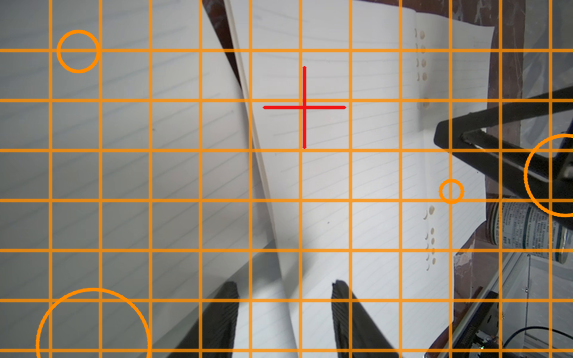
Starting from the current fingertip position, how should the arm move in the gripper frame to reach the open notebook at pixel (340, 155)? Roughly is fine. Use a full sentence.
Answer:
To touch the open notebook at pixel (340, 155), the robot must shift its gripper 3 cm to the right, 4 cm up and 5 cm forward.
